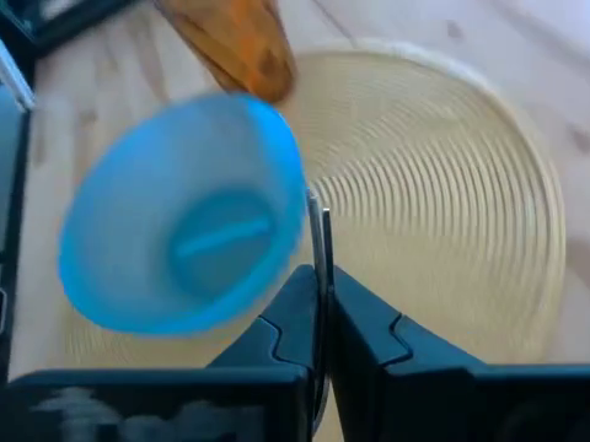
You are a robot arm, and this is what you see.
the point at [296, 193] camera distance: 23.2 cm
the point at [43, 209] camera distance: 39.9 cm
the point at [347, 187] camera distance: 28.9 cm
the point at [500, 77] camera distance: 29.2 cm
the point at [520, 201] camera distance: 24.0 cm
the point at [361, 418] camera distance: 7.3 cm
